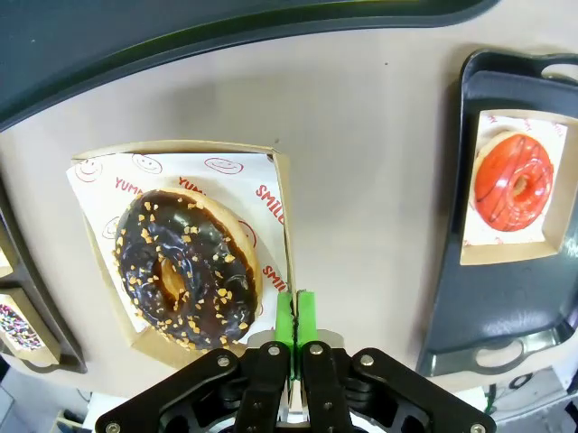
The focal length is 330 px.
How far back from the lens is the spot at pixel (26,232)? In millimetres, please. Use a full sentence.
The estimated depth of the spot at pixel (26,232) from the camera is 320 mm.
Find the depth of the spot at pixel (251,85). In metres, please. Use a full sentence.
In this image, the depth of the spot at pixel (251,85) is roughly 0.25 m.
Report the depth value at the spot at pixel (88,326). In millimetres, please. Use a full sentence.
The depth of the spot at pixel (88,326) is 392 mm.
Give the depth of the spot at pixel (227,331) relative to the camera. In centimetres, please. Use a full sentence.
The estimated depth of the spot at pixel (227,331) from the camera is 16 cm.
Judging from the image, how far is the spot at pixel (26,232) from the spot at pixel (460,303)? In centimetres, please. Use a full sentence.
A string stretched from the spot at pixel (26,232) to the spot at pixel (460,303) would measure 54 cm.
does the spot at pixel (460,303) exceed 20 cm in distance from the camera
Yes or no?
yes
